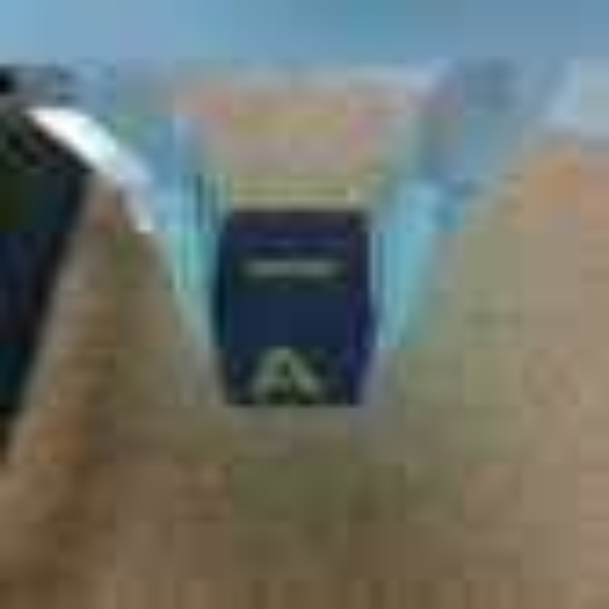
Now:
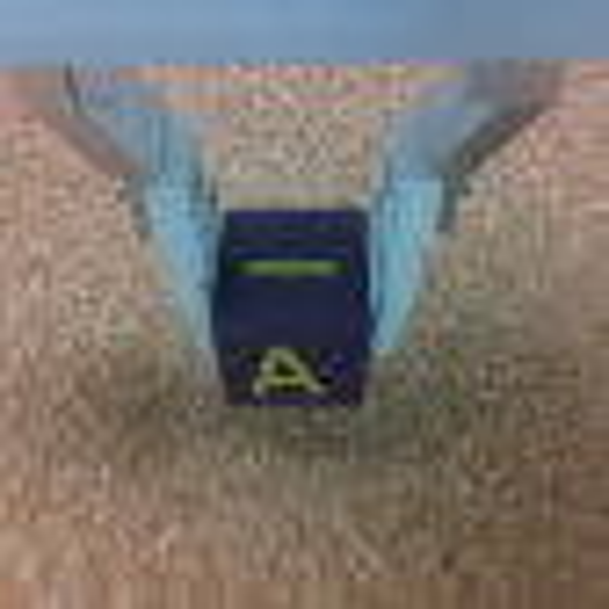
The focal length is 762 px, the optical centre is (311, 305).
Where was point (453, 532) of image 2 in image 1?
[519, 566]
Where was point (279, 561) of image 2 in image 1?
[436, 574]
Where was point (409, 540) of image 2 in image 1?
[498, 568]
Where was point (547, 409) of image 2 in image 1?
[567, 501]
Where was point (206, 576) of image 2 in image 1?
[401, 578]
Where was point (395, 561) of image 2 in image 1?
[491, 579]
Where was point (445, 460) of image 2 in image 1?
[516, 526]
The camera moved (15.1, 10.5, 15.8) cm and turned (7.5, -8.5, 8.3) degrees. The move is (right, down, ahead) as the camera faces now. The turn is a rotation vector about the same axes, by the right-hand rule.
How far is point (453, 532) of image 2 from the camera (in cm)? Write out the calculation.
In image 1: (519, 566)
Lens distortion: small
Without the rotation = (519, 566) rotated by (-7.5, 8.5, -8.3) degrees = (711, 657)
Shift in x = 711 − 453 = 258 px
Pixels from centre = 711 − 311 = 400 px
Depth = (focal length × move right − pixels from centre × move ahead) ÷ shift = (762 × 15.1 − 400 × 15.8) ÷ 258 = (11506.2 − 6320) ÷ 258 = 5186.2 ÷ 258 = 20.1 cm
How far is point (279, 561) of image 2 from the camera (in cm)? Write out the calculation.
In image 1: (436, 574)
Lens distortion: small
Without the rotation = (436, 574) rotated by (-7.5, 8.5, -8.3) degrees = (616, 674)
Shift in x = 616 − 279 = 337 px
Pixels from centre = 616 − 311 = 305 px
Depth = (focal length × move right − pixels from centre × move ahead) ÷ shift = (762 × 15.1 − 305 × 15.8) ÷ 337 = (11506.2 − 4819) ÷ 337 = 6687.2 ÷ 337 = 19.8 cm
